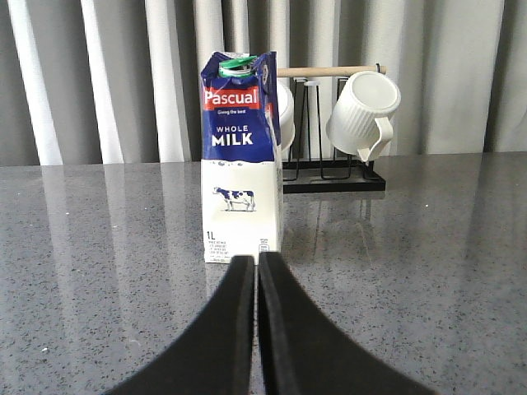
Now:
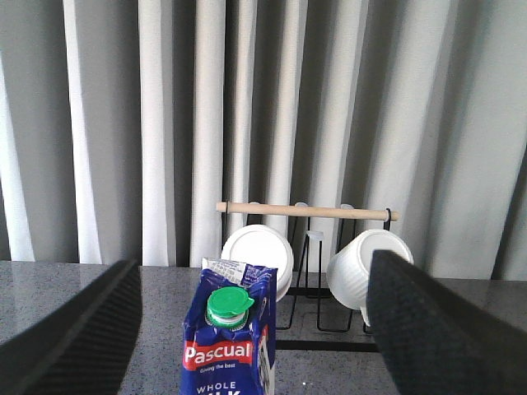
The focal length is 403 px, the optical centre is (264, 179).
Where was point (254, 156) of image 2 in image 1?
[252, 44]
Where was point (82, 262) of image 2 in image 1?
[106, 163]
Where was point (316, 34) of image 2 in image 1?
out of view
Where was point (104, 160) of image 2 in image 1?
[116, 59]
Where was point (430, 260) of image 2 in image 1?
[425, 139]
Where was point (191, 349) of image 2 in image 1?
[209, 93]
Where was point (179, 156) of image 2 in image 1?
[184, 53]
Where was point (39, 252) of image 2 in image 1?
[65, 155]
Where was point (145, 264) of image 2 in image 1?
[163, 161]
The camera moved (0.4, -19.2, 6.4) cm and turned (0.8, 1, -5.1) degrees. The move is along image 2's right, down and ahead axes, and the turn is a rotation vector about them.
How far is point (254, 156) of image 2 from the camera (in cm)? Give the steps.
Match in image 1: (252, 44)
Lens distortion: small
With the camera's turn undone = (252, 44) rotated by (-0.8, -1, 5.1) degrees = (257, 49)
Shift in y = 49 - 156 = -107 px
Pixels from centre = 49 - 179 = -130 px
Depth = (focal length * move down - pixels from centre * move ahead) / shift = (403 * (-19.2) - (-130) * 6.4) / (-107) = (-7737.6 - (-832)) / (-107) = -6905.6 / (-107) = 64.5 cm
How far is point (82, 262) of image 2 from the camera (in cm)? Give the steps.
Match in image 1: (106, 163)
Lens distortion: small
With the camera's turn undone = (106, 163) rotated by (-0.8, -1, 5.1) degrees = (100, 154)
Shift in y = 154 - 262 = -108 px
Pixels from centre = 154 - 179 = -25 px
Depth = (focal length * move down - pixels from centre * move ahead) / shift = (403 * (-19.2) - (-25) * 6.4) / (-108) = (-7737.6 - (-160)) / (-108) = -7577.6 / (-108) = 70.2 cm
